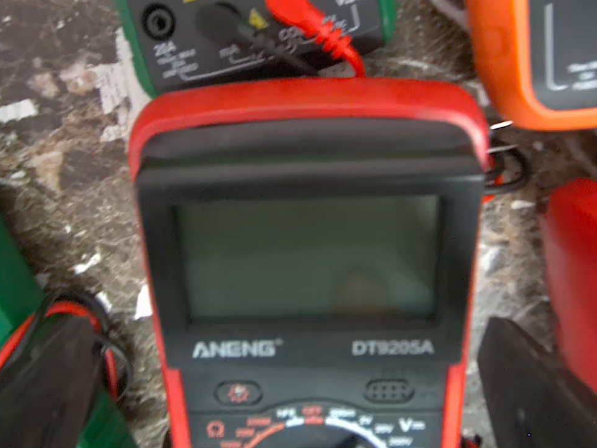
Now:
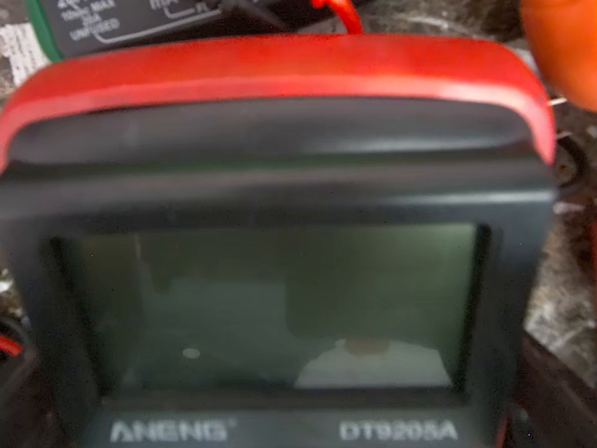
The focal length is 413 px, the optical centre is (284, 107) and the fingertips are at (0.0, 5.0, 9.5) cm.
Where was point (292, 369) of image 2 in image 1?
[320, 302]
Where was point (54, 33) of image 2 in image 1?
[151, 73]
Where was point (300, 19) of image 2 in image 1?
[321, 64]
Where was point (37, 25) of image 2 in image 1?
[138, 67]
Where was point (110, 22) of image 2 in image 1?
[192, 65]
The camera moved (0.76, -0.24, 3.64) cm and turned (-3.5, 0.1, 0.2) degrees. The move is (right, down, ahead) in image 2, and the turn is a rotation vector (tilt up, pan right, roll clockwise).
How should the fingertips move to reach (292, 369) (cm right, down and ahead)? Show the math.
In image 1: (320, 302)
Lens distortion: small
Without the rotation = (320, 302) rotated by (3.5, -0.1, -0.2) degrees = (319, 272)
Parallax in y = 272 - 369 = -97 px
Pixels from centre = 272 - 107 = 165 px
Depth = (focal length · move down - pixels from centre · move ahead) / parallax = (413 · (-0.24) - 165 · 3.64) / (-97) = (-99.12 - 600.6) / (-97) = -699.72 / (-97) = 7.2 cm
Right of the camera ≈ 0.2 cm
Down from the camera ≈ 4.3 cm
From the fingertips = (right, down, depth) - fingertips = (0.2, 4.3, 7.2) - (0.0, 5.0, 9.5) = (0.2, -0.7, -2.3) cm
Between the fingers? maybe
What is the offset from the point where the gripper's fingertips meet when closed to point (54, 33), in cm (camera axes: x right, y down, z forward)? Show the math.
In image 1: (151, 73)
Lens distortion: small
Without the rotation = (151, 73) rotated by (3.5, -0.1, -0.2) degrees = (149, 48)
Parallax in x = 149 - 54 = 95 px
Pixels from centre = 149 - 284 = -135 px
Depth = (focal length · move right - pixels from centre · move ahead) / parallax = (413 · 0.76 - (-135) · 3.64) / 95 = (313.88 - (-491.4)) / 95 = 805.28 / 95 = 8.5 cm
Right of the camera = (x - centre x) · depth / focal length = (54 - 284) · 8.5 / 413 = -4.7 cm
Down from the camera = (y - centre y) · depth / focal length = (33 - 107) · 8.5 / 413 = -1.5 cm
From the fingertips = (right, down, depth) - fingertips = (-4.7, -1.5, 8.5) - (0.0, 5.0, 9.5) = (-4.7, -6.5, -1.0) cm
Between the fingers? no
